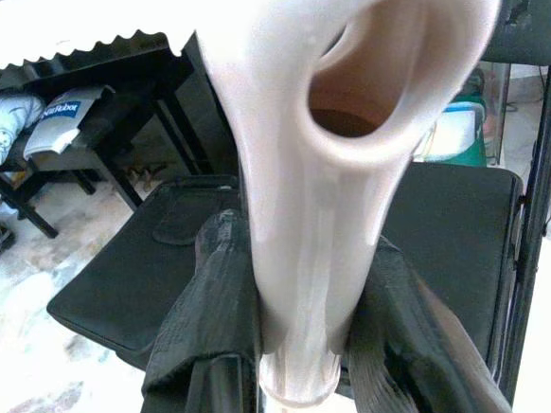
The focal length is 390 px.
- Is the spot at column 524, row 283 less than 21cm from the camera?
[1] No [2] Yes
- [1]
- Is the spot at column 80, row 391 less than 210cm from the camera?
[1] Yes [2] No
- [1]
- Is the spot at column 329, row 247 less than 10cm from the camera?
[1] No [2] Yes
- [2]
